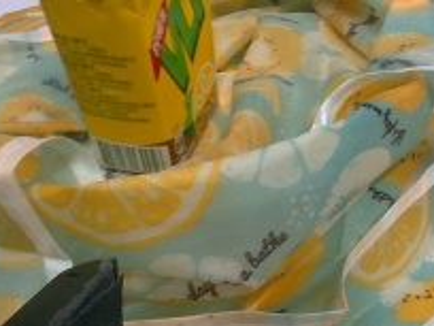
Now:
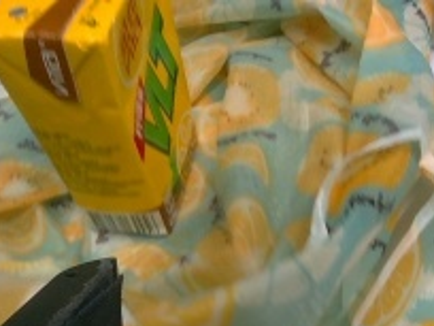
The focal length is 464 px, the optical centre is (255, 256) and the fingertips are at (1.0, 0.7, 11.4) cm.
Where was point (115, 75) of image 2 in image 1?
out of view
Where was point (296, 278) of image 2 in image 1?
[289, 161]
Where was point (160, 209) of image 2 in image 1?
[169, 146]
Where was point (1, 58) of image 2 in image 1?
out of view
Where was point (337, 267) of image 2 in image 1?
[335, 161]
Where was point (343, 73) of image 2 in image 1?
[367, 40]
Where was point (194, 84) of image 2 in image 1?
[221, 50]
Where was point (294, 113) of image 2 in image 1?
[314, 65]
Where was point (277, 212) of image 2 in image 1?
[283, 135]
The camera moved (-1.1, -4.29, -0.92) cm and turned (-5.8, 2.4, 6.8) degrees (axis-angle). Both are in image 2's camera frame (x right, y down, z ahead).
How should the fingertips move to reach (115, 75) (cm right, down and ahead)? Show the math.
Match in image 1: out of view, so can't triangulate
Depth: about 14.6 cm
Right of the camera = (x - centre x) * depth / focal length = (115 - 255) * 14.6 / 464 = -4.4 cm
Down from the camera = (y - centre y) * depth / focal length = (75 - 256) * 14.6 / 464 = -5.7 cm
From the fingertips = (right, down, depth) - fingertips = (-4.4, -5.7, 14.6) - (1.0, 0.7, 11.4) = (-5.4, -6.4, 3.2) cm
Between the fingers? no
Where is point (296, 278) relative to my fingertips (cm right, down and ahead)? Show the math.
Match in image 1: (289, 161)
Lens distortion: small
With the camera's turn undone = (289, 161) rotated by (5.8, -2.4, -6.8) degrees = (256, 109)
Disparity in y = 109 - 278 = -169 px
Pixels from centre = 109 - 256 = -147 px
Depth = (focal length * move down - pixels from centre * move ahead) / disparity = (464 * (-4.29) - (-147) * (-0.92)) / (-169) = (-1990.56 - 135.24) / (-169) = -2125.8 / (-169) = 12.6 cm
Right of the camera = (x - centre x) * depth / focal length = (296 - 255) * 12.6 / 464 = 1.1 cm
Down from the camera = (y - centre y) * depth / focal length = (278 - 256) * 12.6 / 464 = 0.6 cm
From the fingertips = (right, down, depth) - fingertips = (1.1, 0.6, 12.6) - (1.0, 0.7, 11.4) = (0.1, -0.1, 1.2) cm
Between the fingers? maybe
